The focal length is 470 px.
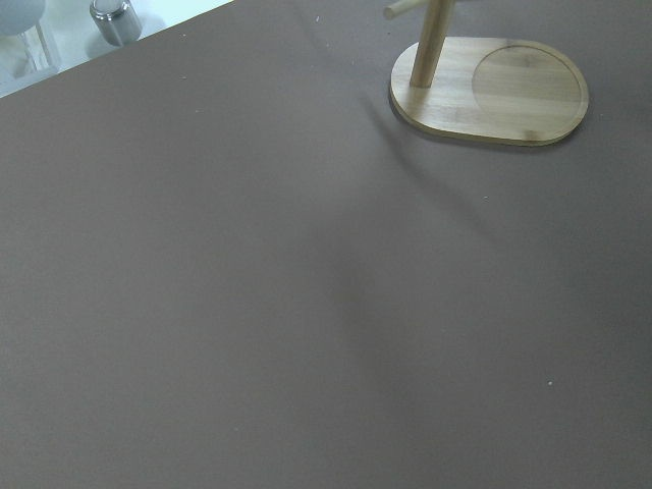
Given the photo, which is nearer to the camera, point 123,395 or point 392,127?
point 123,395

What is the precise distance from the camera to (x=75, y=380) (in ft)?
1.41

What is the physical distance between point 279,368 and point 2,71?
568 millimetres

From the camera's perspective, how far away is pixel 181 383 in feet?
1.40

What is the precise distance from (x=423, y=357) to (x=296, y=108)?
0.30 metres

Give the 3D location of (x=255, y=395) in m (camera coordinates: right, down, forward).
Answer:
(-0.064, 0.133, 0.423)

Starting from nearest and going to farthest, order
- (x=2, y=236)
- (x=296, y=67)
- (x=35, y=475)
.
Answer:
(x=35, y=475), (x=2, y=236), (x=296, y=67)

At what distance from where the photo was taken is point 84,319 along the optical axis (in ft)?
1.47

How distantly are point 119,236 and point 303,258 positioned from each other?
0.610ft

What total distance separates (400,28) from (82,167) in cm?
39.7

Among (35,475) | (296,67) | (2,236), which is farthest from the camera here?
(296,67)

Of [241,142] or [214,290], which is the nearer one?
[214,290]

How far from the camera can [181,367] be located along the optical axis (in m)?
0.43

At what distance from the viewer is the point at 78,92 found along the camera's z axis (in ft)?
1.76

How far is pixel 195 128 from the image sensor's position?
0.52m

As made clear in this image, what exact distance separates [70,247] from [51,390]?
0.14 meters

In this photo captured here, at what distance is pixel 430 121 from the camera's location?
1.685 feet

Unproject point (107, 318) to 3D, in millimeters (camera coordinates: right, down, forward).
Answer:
(-207, 67, 448)

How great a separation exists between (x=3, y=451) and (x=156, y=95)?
1.254ft

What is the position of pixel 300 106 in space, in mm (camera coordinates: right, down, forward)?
(-30, -157, 529)

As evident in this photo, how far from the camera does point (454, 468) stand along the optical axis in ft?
1.32

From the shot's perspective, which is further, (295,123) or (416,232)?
(295,123)

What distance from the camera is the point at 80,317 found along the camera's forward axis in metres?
0.45
